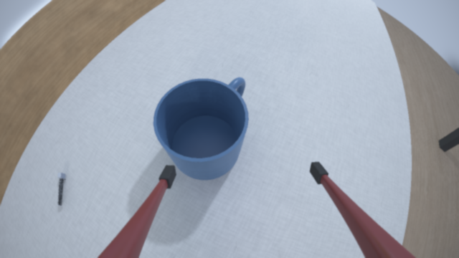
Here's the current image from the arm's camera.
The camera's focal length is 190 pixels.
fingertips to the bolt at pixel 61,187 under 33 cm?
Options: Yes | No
Yes
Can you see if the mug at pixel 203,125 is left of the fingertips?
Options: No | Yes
Yes
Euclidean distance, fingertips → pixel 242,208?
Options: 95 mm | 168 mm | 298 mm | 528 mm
95 mm
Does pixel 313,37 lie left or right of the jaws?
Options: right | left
right
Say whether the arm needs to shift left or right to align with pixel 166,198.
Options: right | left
left
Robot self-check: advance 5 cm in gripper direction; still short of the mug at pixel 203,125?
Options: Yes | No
Yes
